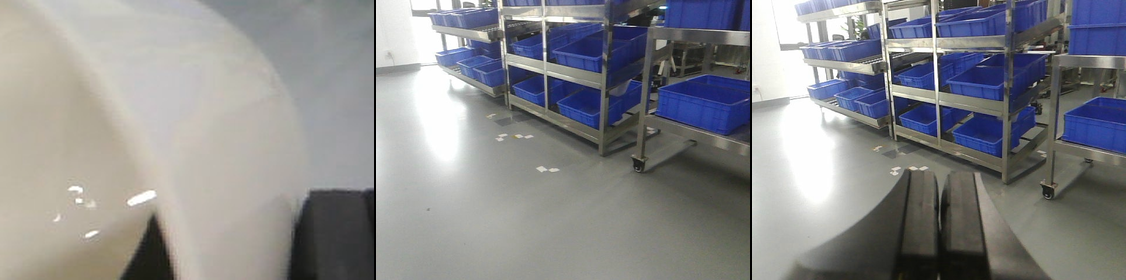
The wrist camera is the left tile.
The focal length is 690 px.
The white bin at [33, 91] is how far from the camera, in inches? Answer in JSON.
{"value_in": 6.9}
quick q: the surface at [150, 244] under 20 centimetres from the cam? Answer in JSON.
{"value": true}
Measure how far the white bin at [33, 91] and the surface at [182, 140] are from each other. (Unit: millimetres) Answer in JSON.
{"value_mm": 85}
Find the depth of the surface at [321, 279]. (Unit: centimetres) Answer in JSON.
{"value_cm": 9.7}
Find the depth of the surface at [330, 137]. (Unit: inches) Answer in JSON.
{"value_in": 60.3}
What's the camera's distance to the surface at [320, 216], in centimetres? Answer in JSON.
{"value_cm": 10.9}
